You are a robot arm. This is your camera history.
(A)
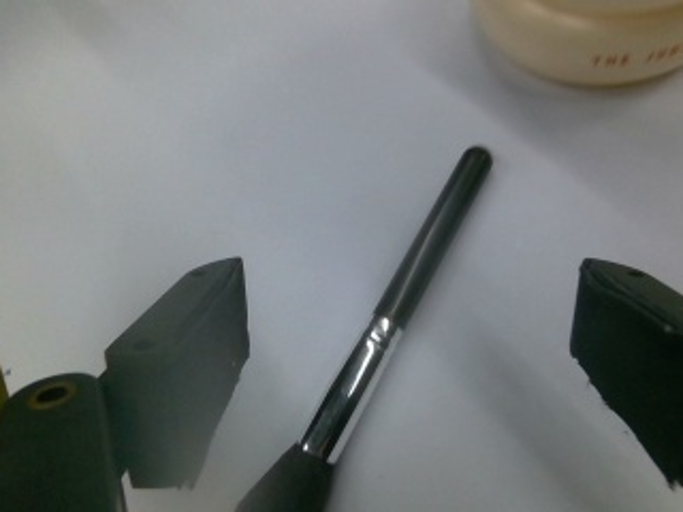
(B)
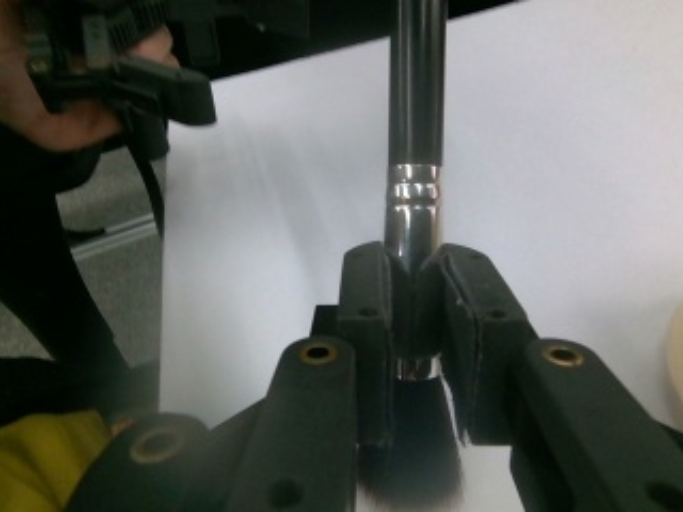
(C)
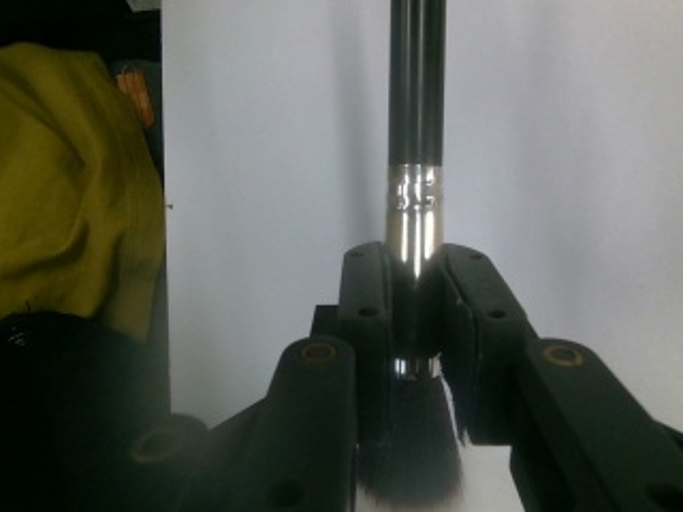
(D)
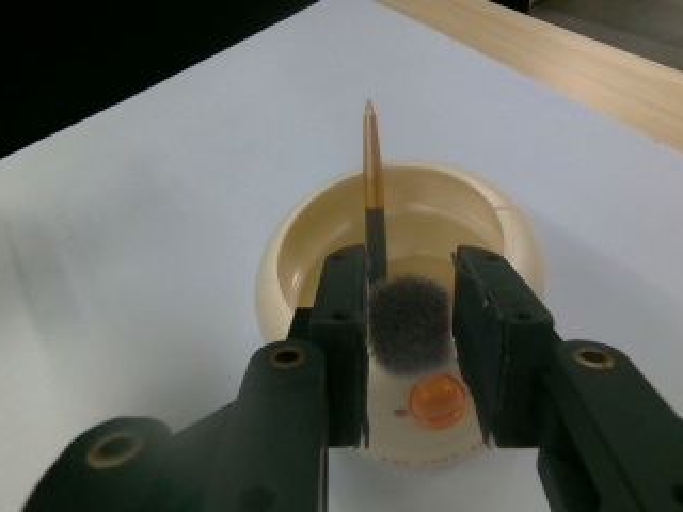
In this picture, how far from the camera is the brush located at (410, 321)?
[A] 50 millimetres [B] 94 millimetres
B
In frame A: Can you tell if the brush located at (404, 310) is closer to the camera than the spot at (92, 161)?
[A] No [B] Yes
B
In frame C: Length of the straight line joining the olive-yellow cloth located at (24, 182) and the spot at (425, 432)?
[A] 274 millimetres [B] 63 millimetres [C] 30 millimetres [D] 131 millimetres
A
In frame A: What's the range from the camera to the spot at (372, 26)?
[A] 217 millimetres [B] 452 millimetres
A
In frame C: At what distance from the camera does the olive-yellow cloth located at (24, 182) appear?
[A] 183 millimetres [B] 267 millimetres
B
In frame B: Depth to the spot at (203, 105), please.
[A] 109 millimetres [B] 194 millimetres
B
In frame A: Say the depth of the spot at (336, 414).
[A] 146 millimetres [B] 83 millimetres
A
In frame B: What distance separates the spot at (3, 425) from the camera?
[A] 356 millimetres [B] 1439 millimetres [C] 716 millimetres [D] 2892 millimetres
A
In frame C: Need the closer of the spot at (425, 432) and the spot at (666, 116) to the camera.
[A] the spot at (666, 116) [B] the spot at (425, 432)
B
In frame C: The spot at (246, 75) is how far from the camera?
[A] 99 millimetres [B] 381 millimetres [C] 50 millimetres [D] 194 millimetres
D
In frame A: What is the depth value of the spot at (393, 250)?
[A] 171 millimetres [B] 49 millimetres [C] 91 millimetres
A
